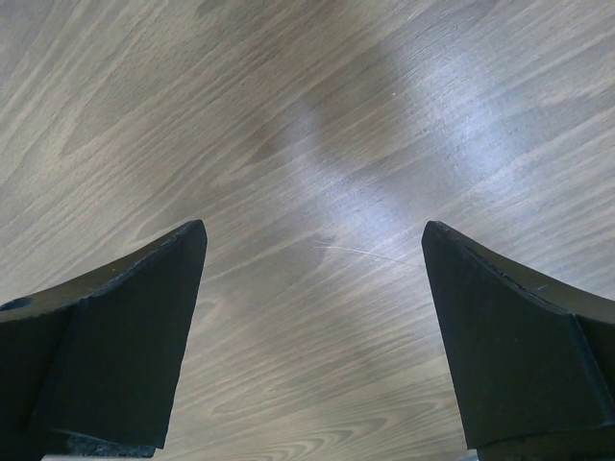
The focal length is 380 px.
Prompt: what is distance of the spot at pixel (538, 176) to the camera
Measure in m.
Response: 0.215 metres

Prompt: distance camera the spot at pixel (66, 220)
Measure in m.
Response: 0.264 metres

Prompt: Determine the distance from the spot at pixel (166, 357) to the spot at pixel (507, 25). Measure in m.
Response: 0.217 metres

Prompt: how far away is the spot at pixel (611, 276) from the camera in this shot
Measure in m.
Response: 0.233 metres

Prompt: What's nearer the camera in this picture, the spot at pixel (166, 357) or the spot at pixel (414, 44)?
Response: the spot at pixel (166, 357)

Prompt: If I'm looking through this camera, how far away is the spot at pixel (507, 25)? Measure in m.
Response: 0.188 metres

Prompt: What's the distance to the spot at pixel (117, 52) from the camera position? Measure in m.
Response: 0.214 metres

